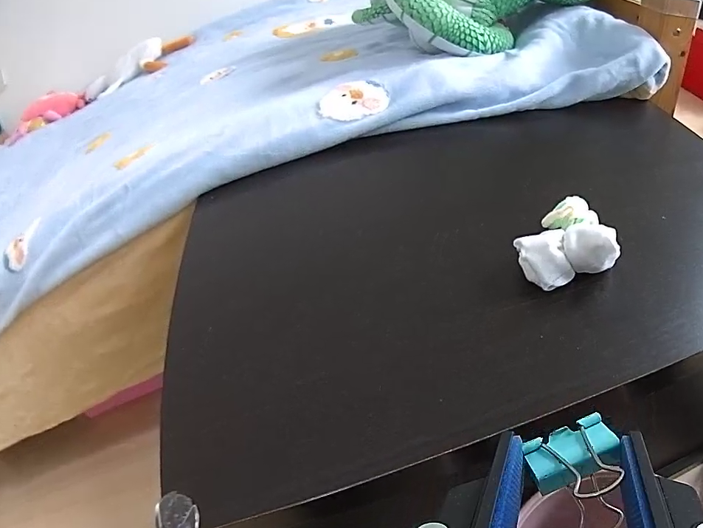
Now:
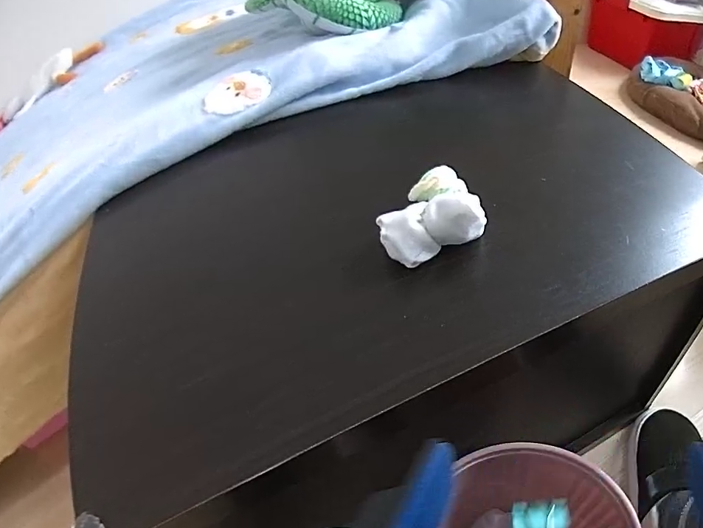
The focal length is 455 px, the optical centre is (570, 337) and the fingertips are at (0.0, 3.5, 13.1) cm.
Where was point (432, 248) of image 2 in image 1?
[569, 274]
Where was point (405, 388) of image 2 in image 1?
[540, 405]
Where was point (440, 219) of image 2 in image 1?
[580, 248]
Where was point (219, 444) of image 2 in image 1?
[335, 444]
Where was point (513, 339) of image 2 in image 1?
[643, 367]
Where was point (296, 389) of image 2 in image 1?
[426, 397]
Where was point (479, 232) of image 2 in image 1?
[611, 264]
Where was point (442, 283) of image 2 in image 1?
[576, 309]
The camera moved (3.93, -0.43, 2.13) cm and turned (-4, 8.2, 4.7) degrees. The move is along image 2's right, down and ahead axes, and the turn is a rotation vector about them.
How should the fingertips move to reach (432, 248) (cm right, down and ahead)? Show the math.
Match in image 1: (569, 274)
Lens distortion: too large to triangulate
Depth ≈ 28.2 cm
Right of the camera ≈ -9.0 cm
Down from the camera ≈ -5.8 cm
Offset = (right, down, depth) − fingertips = (-9.0, -5.8, 28.2) − (0.0, 3.5, 13.1) = (-9.0, -9.3, 15.1) cm
If I closed now, would that point be between the fingertips? no
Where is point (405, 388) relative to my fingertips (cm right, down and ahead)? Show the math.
Match in image 1: (540, 405)
Lens distortion: too large to triangulate
Depth ≈ 23.8 cm
Right of the camera ≈ -9.1 cm
Down from the camera ≈ 2.8 cm
Offset = (right, down, depth) − fingertips = (-9.1, 2.8, 23.8) − (0.0, 3.5, 13.1) = (-9.1, -0.7, 10.7) cm
If I closed now, would that point be between the fingertips? no
